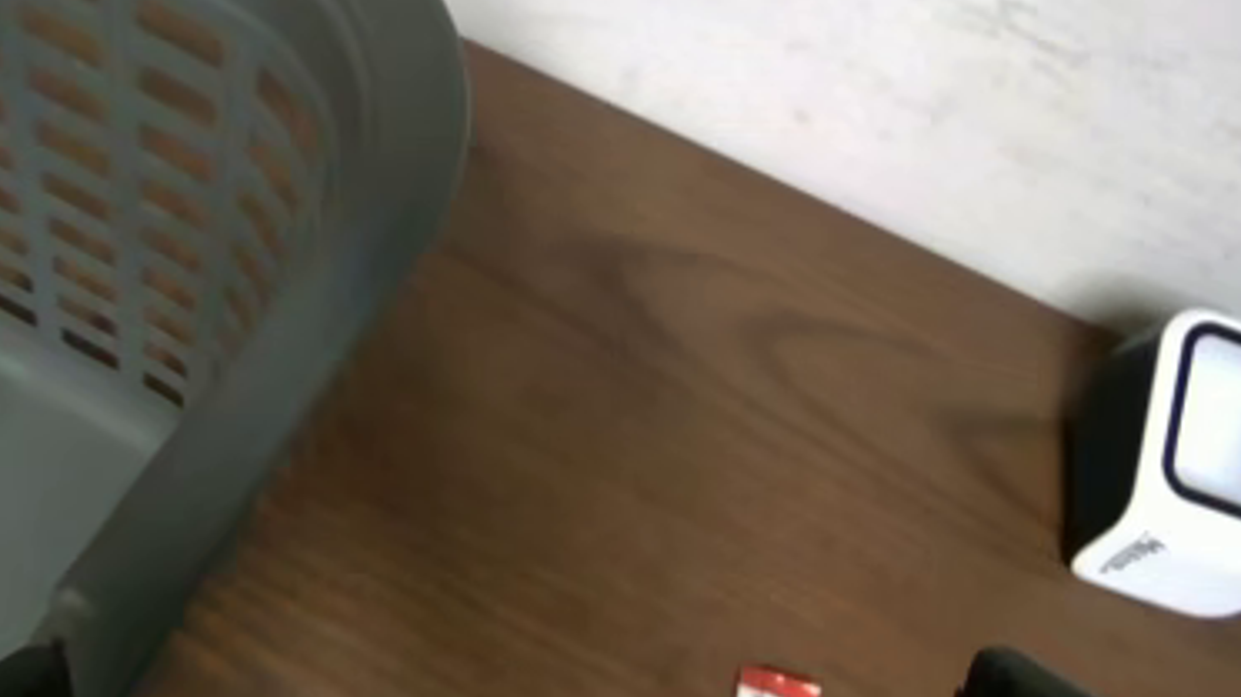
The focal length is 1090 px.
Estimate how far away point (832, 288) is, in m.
0.573
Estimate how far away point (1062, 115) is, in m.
0.509
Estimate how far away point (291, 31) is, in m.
0.243
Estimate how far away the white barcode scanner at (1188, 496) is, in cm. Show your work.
Real size ≈ 14.0 cm
Endpoints: (1172, 608), (1216, 315)
Apparent size = √((1216 - 1172)² + (608 - 315)²) = 296 px
Distance = focal length × real size / apparent size = 1090 × 14.0 / 296 = 51.6 cm
